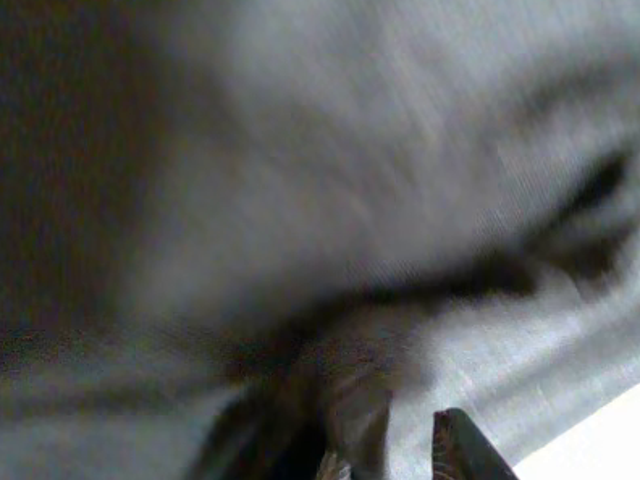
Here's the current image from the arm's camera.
point [422, 12] distance to camera:
7.2 cm
shallower of point [199, 125] and point [199, 403]:
point [199, 125]
lens-to-point [324, 377] distance:
10.3 cm
Euclidean distance point [427, 144] to point [199, 403]:
6.6 cm
